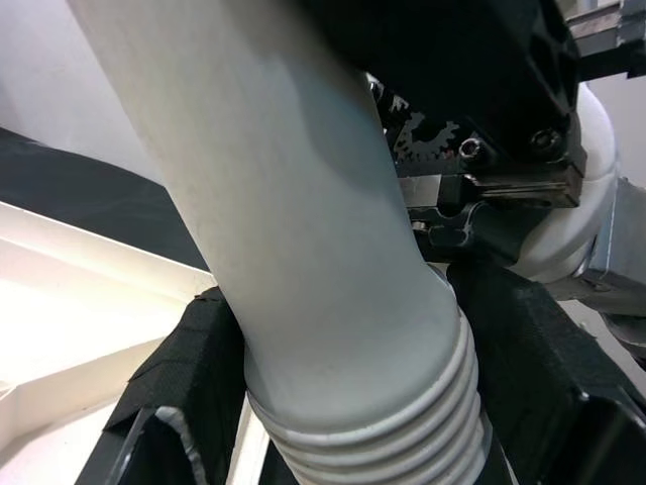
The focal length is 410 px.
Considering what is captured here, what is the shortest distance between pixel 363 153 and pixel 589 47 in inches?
2.30

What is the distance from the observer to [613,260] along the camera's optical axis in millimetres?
141

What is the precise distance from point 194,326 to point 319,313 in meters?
0.025

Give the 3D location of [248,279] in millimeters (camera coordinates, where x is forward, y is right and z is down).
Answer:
(69, -13, 7)

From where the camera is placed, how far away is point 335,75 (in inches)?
2.41

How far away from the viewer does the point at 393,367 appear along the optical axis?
0.227 feet

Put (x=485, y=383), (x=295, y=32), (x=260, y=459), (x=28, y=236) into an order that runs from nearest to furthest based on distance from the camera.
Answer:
1. (x=295, y=32)
2. (x=485, y=383)
3. (x=260, y=459)
4. (x=28, y=236)

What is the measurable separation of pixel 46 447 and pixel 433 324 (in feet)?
0.667

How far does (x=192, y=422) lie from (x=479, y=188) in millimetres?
71

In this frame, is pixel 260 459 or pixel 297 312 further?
pixel 260 459

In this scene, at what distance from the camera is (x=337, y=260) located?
0.214ft

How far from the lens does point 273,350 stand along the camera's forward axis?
0.244ft

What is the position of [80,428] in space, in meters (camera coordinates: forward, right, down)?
(0.198, -0.121, 0.094)

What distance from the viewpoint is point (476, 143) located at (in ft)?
0.292

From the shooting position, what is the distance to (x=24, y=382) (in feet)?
0.665

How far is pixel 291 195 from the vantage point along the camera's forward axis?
6.2 cm

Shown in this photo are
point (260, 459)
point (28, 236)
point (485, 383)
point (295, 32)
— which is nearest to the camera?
point (295, 32)

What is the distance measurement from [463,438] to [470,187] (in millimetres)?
51

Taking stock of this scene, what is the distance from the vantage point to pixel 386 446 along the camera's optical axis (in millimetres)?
70

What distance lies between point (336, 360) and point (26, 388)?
0.206 meters

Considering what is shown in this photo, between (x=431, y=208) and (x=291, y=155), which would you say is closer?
(x=291, y=155)

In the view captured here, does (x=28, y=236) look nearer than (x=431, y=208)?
No

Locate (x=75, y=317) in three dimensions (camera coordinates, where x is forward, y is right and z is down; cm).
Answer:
(26.1, -16.2, 5.2)
